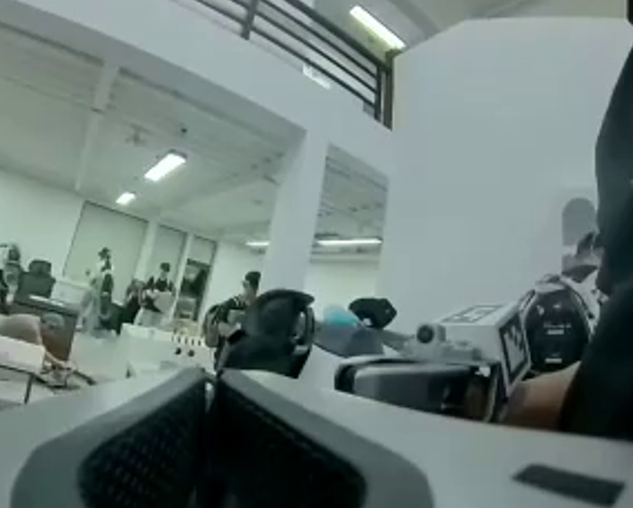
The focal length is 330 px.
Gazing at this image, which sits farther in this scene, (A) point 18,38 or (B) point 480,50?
(B) point 480,50

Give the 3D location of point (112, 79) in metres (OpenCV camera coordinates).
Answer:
(-1.465, -1.320, 1.987)

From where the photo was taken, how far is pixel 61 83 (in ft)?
7.393

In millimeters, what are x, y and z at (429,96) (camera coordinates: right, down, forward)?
(1056, -1355, 2888)

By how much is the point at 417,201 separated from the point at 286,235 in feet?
3.824

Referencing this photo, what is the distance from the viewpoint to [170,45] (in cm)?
167.9

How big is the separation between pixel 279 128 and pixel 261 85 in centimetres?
35.1

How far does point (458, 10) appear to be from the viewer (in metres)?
4.182

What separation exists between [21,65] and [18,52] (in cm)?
22.9

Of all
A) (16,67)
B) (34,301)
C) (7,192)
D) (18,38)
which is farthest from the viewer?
(7,192)

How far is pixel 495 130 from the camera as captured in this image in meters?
2.447

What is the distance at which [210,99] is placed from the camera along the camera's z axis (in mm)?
2058

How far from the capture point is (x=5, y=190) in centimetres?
400.3

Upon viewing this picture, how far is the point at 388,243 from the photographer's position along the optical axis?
2.885m

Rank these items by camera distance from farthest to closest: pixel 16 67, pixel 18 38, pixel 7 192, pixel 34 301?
pixel 7 192 → pixel 34 301 → pixel 16 67 → pixel 18 38

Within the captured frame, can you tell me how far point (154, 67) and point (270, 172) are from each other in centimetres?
193.4

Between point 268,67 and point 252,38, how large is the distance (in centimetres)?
44.4

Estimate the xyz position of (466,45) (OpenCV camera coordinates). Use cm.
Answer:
(142.0, -175.5, 268.8)

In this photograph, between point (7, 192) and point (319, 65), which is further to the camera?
point (7, 192)

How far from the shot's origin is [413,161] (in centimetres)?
289.2

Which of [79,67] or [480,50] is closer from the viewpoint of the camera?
[79,67]

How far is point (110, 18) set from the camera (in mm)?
1419

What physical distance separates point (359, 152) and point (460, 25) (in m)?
1.602
